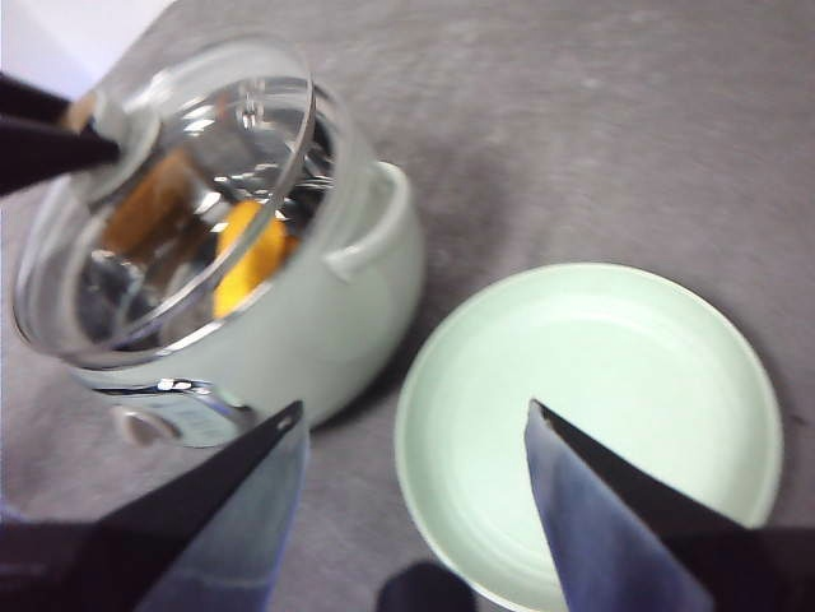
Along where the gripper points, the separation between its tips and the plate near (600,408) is 168 mm.
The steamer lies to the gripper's left.
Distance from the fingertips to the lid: 356 mm.
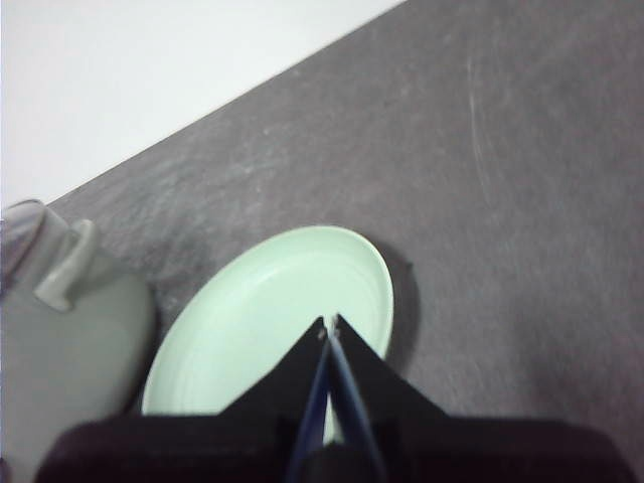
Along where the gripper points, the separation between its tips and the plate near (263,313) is 199 mm.
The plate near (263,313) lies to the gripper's left.
